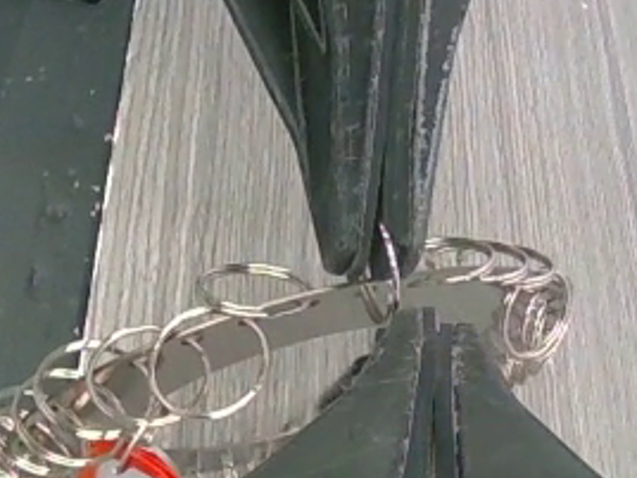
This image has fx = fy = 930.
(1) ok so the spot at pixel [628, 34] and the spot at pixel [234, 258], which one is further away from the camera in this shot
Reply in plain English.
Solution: The spot at pixel [628, 34], it's more distant.
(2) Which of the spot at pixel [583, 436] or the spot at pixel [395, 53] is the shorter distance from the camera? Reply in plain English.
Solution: The spot at pixel [395, 53] is in front.
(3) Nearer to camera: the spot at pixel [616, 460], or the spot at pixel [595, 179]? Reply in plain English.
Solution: The spot at pixel [616, 460] is closer to the camera.
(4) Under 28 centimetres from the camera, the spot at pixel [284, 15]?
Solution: Yes
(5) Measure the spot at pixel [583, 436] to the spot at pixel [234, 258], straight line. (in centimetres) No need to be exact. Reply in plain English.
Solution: It's about 15 centimetres.
